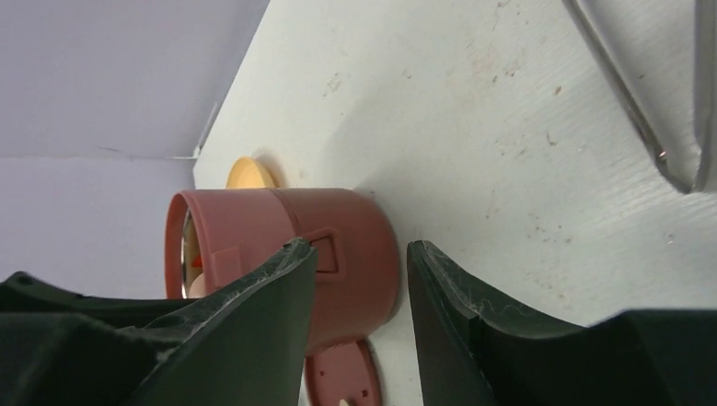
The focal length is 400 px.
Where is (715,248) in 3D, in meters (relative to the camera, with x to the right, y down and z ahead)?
(0.158, 0.020, 0.171)

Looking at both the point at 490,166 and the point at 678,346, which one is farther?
the point at 490,166

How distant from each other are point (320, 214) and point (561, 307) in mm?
175

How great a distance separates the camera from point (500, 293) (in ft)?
0.303

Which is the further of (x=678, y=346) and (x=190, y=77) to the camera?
(x=190, y=77)

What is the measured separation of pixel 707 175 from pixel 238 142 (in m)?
0.622

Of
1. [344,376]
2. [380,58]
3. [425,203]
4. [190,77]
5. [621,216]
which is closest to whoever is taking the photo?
[621,216]

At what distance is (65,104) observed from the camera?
684mm

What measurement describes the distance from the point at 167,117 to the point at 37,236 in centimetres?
32.1

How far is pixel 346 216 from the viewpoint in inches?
12.53

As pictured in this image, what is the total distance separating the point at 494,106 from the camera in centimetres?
26.2

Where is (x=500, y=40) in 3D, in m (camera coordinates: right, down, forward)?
(0.093, -0.107, 0.256)

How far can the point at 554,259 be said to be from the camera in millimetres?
232

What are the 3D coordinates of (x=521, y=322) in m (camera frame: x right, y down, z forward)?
(0.029, 0.021, 0.070)

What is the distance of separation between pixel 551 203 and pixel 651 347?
0.724 ft

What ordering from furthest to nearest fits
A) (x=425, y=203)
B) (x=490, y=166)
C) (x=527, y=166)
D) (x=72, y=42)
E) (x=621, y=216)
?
(x=72, y=42) > (x=425, y=203) > (x=490, y=166) > (x=527, y=166) > (x=621, y=216)

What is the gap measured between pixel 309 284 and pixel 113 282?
0.795m

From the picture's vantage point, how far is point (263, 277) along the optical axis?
0.333 feet

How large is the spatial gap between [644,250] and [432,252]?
139 millimetres

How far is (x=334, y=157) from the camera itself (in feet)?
1.405

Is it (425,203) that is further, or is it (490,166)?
(425,203)

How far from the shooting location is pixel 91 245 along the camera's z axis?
78.7 cm

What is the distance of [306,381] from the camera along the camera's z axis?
481 mm
